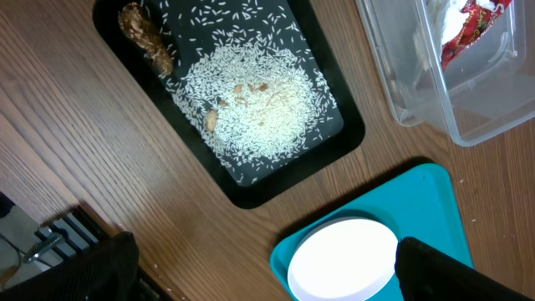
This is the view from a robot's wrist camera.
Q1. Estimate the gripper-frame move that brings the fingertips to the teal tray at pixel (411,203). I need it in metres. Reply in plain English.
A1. The TCP reaches the teal tray at pixel (411,203) after a tool-frame translation of 0.228 m right, 0.192 m down and 0.281 m forward.

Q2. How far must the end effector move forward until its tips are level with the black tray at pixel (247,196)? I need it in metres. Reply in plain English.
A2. Along the tool axis, the black tray at pixel (247,196) sits beyond the tool tip by 0.230 m.

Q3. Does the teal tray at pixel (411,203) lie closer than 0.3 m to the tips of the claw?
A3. No

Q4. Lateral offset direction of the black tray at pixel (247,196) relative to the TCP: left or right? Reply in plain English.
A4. Horizontally, the black tray at pixel (247,196) is offset from the gripper to the left.

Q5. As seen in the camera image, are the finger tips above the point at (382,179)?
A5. No.

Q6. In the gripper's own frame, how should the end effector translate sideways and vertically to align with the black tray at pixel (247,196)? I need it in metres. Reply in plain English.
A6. To center the black tray at pixel (247,196) on the tool axis, the gripper moves 0.028 m left and 0.143 m down.

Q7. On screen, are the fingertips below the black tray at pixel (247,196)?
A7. Yes.

